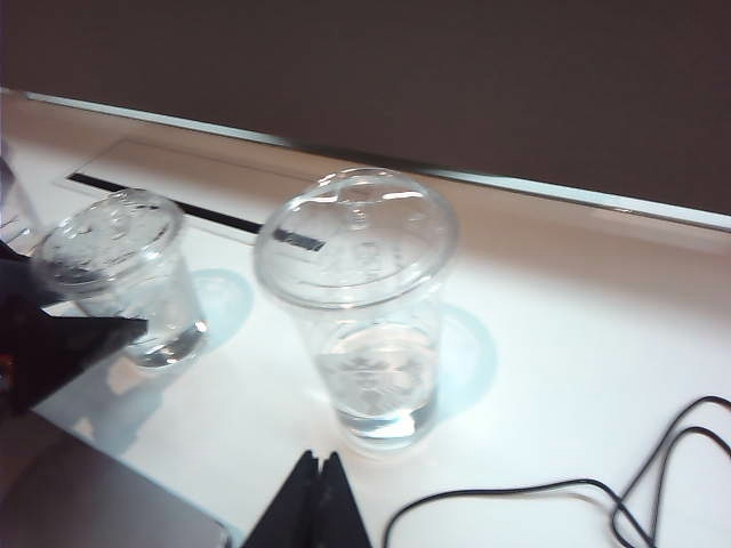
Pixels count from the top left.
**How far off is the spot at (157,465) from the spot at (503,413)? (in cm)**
22.0cm

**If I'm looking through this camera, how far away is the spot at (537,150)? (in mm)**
424mm

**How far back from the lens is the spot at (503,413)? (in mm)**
323mm

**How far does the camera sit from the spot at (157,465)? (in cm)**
32.9cm

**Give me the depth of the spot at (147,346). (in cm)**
36.5cm

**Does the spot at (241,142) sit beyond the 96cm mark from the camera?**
no

